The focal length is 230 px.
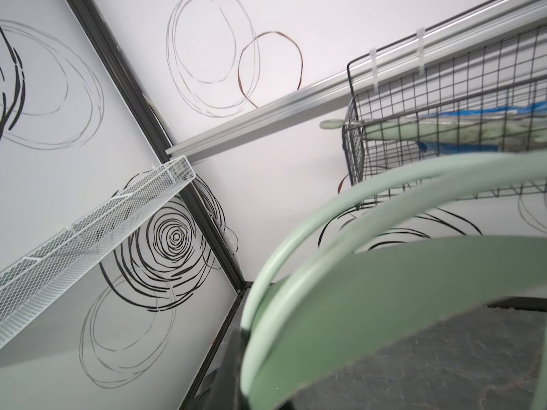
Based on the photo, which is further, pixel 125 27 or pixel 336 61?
pixel 125 27

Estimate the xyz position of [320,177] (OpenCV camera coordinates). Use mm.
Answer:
(93, -51, 484)

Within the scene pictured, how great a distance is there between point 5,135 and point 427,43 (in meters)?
0.590

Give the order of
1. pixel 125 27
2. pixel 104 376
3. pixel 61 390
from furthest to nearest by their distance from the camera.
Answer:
pixel 125 27, pixel 104 376, pixel 61 390

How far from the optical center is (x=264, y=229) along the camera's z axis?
613 mm

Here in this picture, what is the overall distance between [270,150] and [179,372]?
52.2 centimetres

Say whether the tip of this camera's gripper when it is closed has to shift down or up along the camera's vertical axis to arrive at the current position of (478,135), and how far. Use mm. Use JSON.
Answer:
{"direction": "up", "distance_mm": 103}

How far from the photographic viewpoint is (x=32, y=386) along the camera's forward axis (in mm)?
298

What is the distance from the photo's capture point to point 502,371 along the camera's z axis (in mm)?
363

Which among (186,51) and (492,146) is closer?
(492,146)

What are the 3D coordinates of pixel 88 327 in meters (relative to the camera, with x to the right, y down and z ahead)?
(-0.329, 0.203, 0.369)

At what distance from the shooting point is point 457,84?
32.0cm

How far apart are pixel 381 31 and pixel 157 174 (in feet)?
1.509

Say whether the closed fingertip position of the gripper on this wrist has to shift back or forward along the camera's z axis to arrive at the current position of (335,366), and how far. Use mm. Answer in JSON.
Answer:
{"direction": "back", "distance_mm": 41}

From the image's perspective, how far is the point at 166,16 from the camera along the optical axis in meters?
0.401

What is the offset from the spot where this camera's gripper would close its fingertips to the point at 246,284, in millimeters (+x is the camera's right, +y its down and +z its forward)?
(-80, 187, 635)

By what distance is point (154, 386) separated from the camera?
1.495 ft

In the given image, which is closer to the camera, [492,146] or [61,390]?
[492,146]

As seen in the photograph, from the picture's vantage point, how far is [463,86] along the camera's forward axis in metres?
0.319

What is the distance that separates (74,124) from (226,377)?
1.691ft

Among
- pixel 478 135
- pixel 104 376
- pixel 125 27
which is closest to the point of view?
pixel 478 135

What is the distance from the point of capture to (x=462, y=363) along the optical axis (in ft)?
1.259

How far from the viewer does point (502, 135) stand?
0.638ft

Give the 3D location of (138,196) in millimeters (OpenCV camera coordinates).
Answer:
(-267, -14, 424)

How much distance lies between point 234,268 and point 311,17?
23.30 inches

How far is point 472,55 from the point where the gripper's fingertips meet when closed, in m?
0.386
